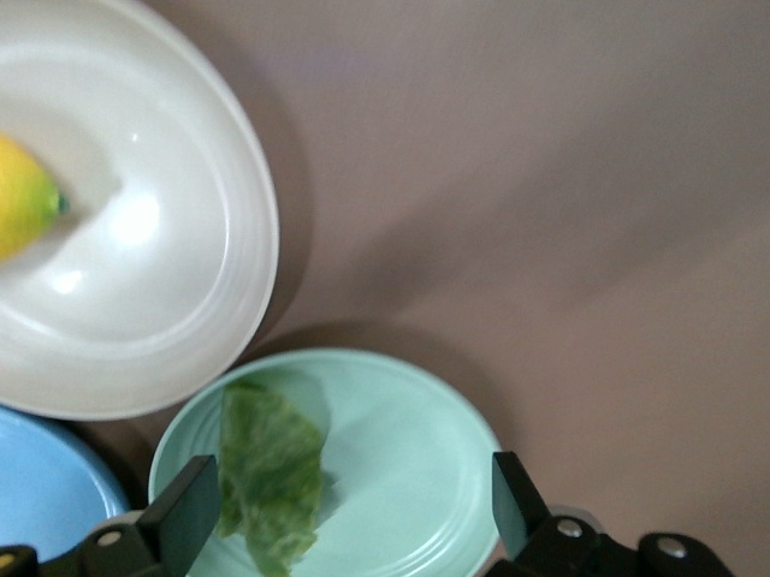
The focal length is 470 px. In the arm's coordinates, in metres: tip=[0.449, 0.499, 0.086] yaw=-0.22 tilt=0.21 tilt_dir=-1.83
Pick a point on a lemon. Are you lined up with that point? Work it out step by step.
Lemon: pixel (33, 203)
Spot straight below the gripper: (366, 355)
Gap right in the image ≈ -0.139 m
Gap up in the image ≈ 0.083 m
Image right, in the arm's axes = (cos(yaw), sin(yaw)) = (cos(-0.22), sin(-0.22)) = (0.976, -0.218)
Image up, in the arm's axes = (-sin(yaw), cos(yaw)) = (0.218, 0.976)
Move = gap right × image right + gap up × image up = -0.139 × (0.976, -0.218) + 0.083 × (0.218, 0.976) = (-0.118, 0.111) m
Goal = tip + move = (0.449, 0.499) + (-0.118, 0.111) = (0.331, 0.610) m
Distance to move = √((-0.118)² + 0.111²) = 0.162 m
Lined up (within 0.02 m)? 0.162 ≥ 0.02, so no
